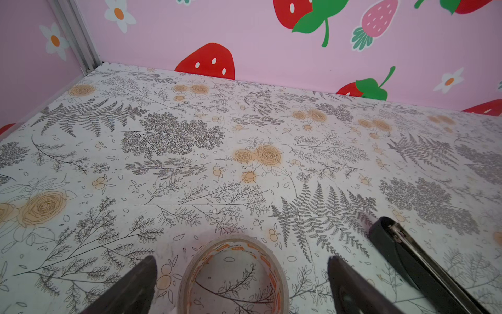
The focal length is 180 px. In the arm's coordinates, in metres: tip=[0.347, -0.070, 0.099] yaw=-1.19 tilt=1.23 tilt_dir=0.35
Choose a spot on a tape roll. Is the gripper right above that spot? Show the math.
Tape roll: pixel (239, 244)
Spot straight below the gripper: (231, 298)
Offset right in the image ≈ 0.006 m
Offset up in the image ≈ 0.039 m
Image right, in the arm's axes = (cos(yaw), sin(yaw)) = (cos(-1.19), sin(-1.19)) = (0.372, -0.928)
Image up, in the arm's axes = (-sin(yaw), cos(yaw)) = (0.928, 0.372)
Move = offset right * image right + offset up * image up = 0.006 * (0.372, -0.928) + 0.039 * (0.928, 0.372) = (0.038, 0.009) m
Target = tip + move = (0.347, -0.070) + (0.038, 0.009) = (0.385, -0.061) m
Length of the move = sqrt(0.038^2 + 0.009^2) = 0.039 m
Lined up (within 0.02 m)? 0.039 >= 0.02, so no
